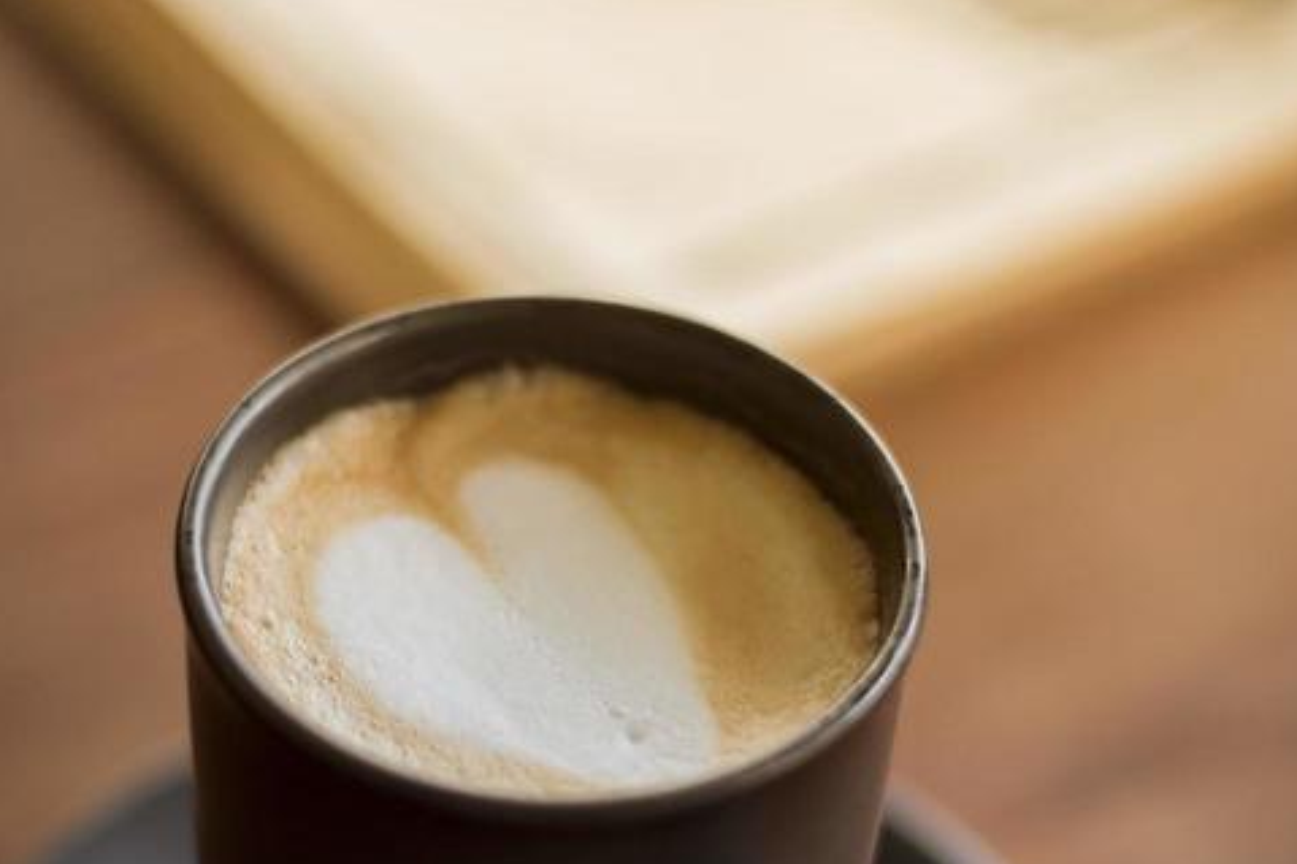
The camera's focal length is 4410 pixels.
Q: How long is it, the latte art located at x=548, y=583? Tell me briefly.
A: 7.2 cm end to end.
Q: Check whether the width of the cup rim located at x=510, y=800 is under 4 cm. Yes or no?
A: No
